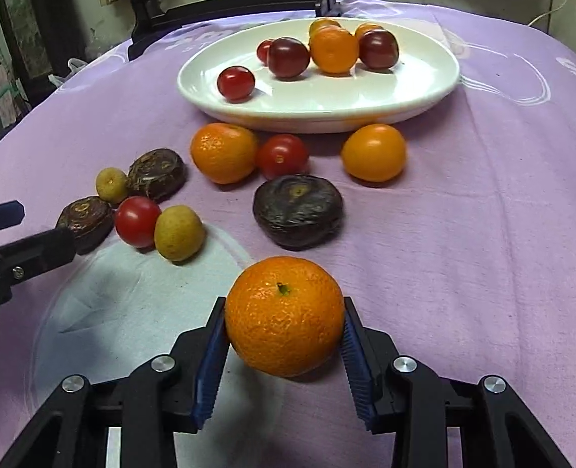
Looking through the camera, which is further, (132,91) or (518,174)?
(132,91)

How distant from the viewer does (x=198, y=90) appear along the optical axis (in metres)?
0.248

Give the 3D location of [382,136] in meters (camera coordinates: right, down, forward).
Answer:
(0.054, -0.055, 0.164)

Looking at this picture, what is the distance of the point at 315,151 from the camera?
8.05 inches

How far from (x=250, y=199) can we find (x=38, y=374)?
0.563 feet

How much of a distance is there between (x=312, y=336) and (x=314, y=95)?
0.687 ft

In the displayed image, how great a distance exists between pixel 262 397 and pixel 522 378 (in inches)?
4.55

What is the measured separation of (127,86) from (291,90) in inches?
9.67

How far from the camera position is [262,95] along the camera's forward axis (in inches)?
9.85

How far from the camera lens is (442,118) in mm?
211

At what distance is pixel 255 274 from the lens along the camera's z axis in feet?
0.350

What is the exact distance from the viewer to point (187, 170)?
0.683 ft

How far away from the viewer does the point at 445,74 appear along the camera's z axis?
0.694ft

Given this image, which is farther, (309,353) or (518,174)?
(518,174)

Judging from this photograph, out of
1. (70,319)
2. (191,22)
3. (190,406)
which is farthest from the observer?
(191,22)

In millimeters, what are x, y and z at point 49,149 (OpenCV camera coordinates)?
(-286, -99, 282)

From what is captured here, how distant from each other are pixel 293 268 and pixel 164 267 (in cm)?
8.9

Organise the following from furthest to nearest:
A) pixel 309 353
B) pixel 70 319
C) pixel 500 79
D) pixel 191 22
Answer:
pixel 191 22 > pixel 500 79 > pixel 70 319 > pixel 309 353

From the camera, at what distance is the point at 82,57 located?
115.9 cm

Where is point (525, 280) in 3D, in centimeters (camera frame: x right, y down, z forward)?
(12.2, 2.5, 12.5)

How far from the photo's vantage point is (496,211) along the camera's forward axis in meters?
0.154

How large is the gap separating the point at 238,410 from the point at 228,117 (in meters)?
0.171

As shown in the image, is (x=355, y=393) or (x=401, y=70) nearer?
(x=355, y=393)
